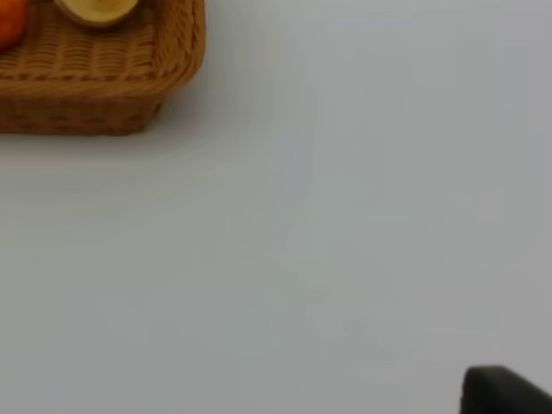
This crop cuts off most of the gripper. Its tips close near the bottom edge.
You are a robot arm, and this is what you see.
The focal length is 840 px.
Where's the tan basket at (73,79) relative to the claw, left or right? left
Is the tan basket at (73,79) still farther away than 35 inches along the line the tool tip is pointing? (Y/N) N.
